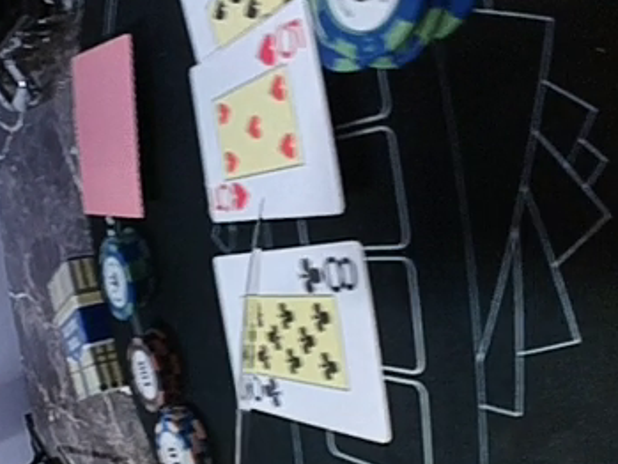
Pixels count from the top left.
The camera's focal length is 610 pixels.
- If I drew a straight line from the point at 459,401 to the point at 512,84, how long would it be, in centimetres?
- about 8.1 cm
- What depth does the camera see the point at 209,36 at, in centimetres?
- about 22.1 cm
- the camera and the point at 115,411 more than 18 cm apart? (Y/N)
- Y
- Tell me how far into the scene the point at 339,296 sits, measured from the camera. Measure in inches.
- about 7.3 in
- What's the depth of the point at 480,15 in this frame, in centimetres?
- about 13.1 cm
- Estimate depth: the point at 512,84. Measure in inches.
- about 5.0 in
